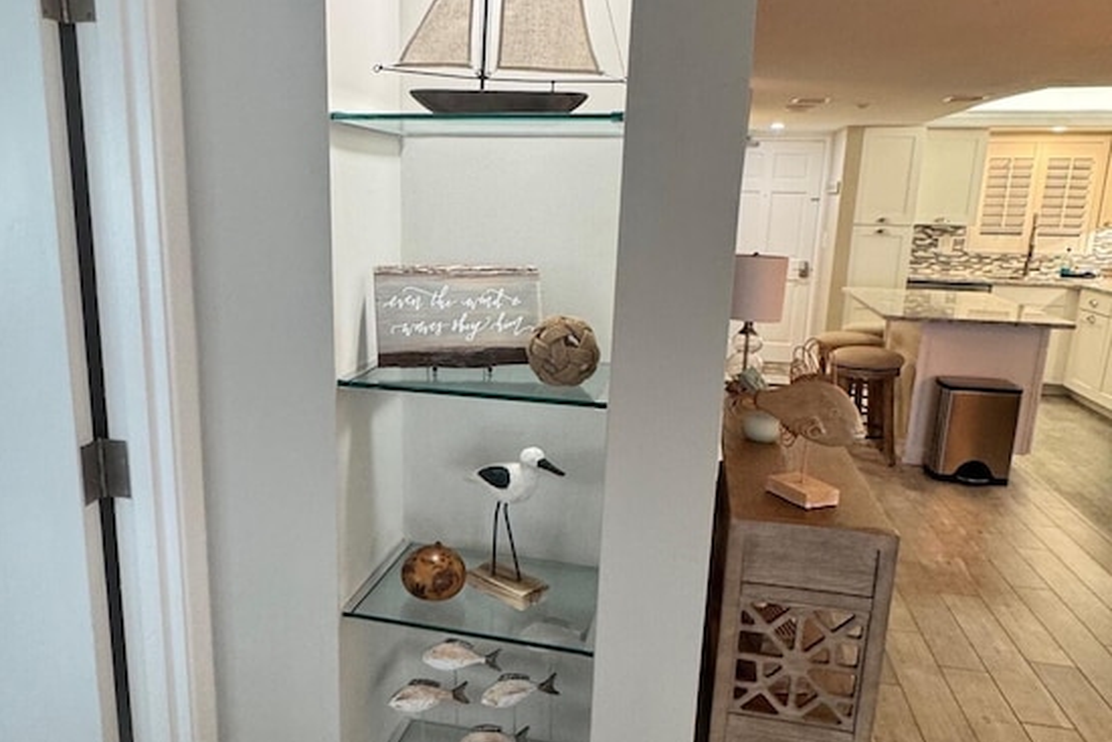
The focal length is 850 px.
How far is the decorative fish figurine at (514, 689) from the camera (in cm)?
166.5
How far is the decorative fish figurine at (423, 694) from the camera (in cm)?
168.1
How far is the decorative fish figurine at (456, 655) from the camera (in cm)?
160.7
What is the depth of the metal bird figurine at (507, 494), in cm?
153.8
